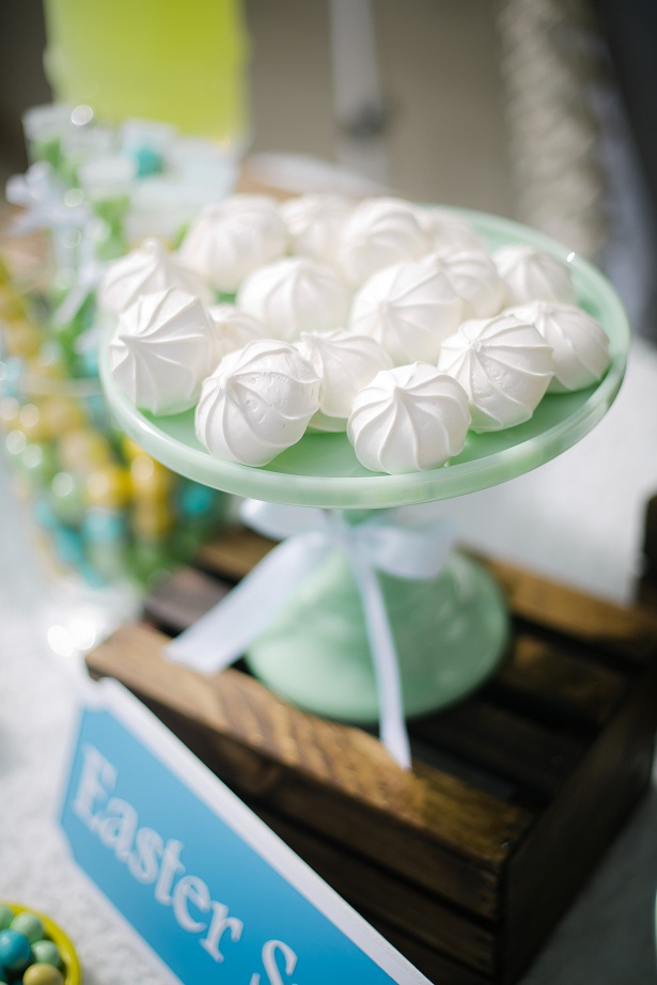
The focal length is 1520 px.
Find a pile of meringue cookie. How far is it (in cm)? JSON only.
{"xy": [346, 331], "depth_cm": 56.8}
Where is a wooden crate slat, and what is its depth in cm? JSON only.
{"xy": [332, 772], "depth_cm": 61.8}
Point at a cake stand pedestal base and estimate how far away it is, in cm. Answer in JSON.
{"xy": [422, 635], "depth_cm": 65.2}
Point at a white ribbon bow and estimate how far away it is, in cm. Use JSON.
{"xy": [295, 566], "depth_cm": 66.0}
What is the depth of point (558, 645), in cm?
68.8
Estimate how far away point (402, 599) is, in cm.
65.7
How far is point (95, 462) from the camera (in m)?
0.794
